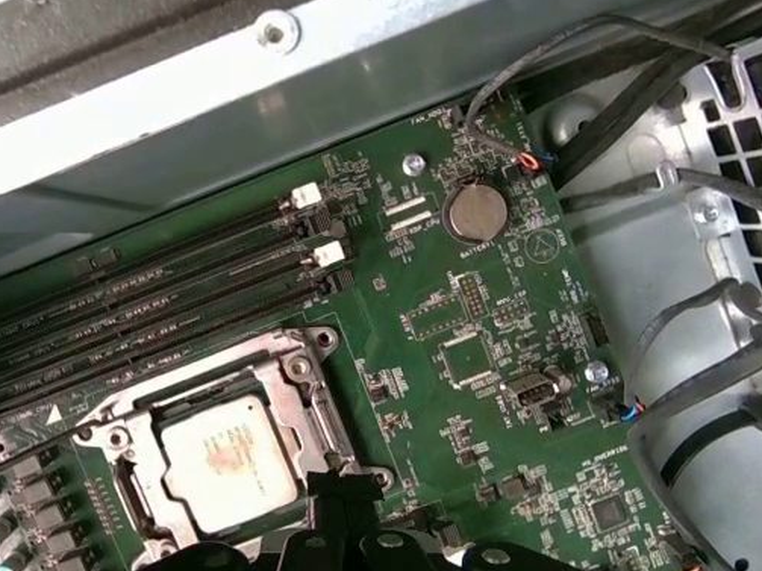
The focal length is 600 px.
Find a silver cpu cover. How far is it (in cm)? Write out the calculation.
Position in the image: (212, 444)
Endpoints: (121, 490), (334, 407)
Span in pixels = sqrt((334 - 121)^2 + (490 - 407)^2) = 229 px
Real span: about 8.2 cm
Distance = focal length * real span / span in pixels = 600 * 8.2 / 229 = 21.5 cm
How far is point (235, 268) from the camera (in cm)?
21.3
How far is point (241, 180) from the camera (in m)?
0.208
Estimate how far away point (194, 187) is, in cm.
19.3
